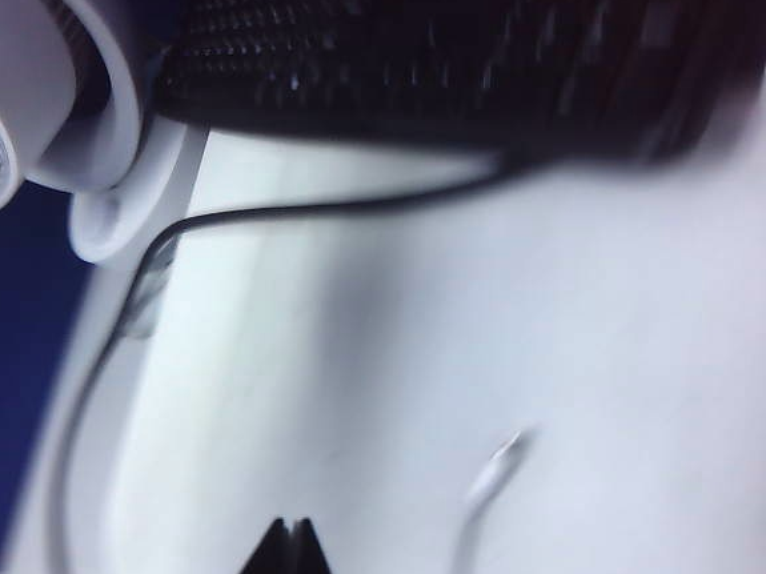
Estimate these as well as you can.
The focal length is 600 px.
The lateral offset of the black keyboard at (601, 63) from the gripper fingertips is 8.7 centimetres right.
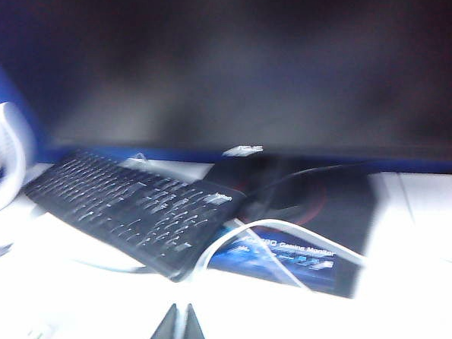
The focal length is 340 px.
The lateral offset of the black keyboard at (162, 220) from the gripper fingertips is 6.9 centimetres left.
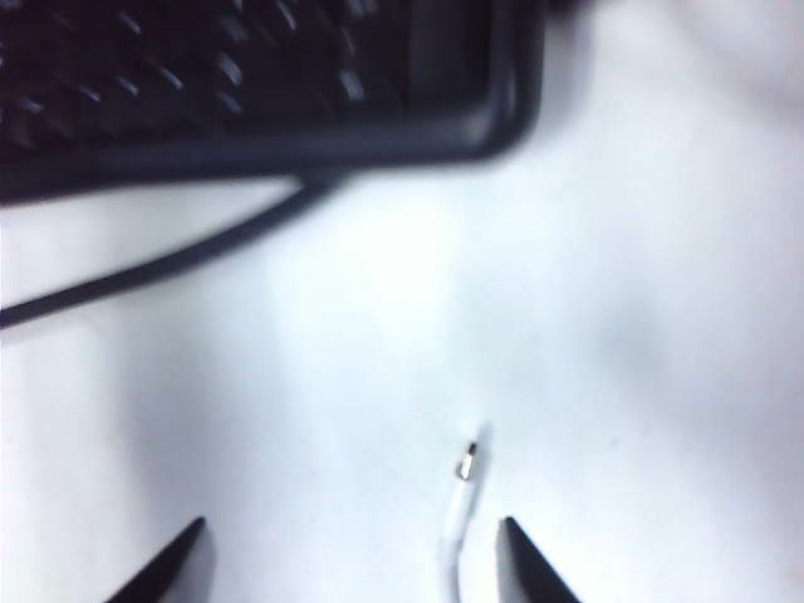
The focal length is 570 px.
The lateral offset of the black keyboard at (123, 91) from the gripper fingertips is 7.8 centimetres left.
